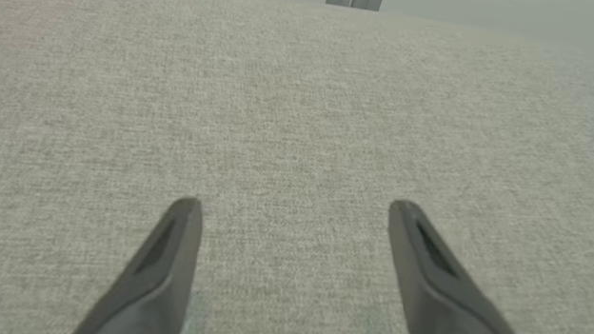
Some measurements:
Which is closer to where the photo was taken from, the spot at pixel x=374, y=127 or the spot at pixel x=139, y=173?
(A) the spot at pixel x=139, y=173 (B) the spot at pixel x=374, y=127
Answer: A
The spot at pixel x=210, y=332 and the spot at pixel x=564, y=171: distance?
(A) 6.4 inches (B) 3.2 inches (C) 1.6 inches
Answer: A
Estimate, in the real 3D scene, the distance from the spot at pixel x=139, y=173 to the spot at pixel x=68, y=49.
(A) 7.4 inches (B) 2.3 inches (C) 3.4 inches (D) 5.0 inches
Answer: C
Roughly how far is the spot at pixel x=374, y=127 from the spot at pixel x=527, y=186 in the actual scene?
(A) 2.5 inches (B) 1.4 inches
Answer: A
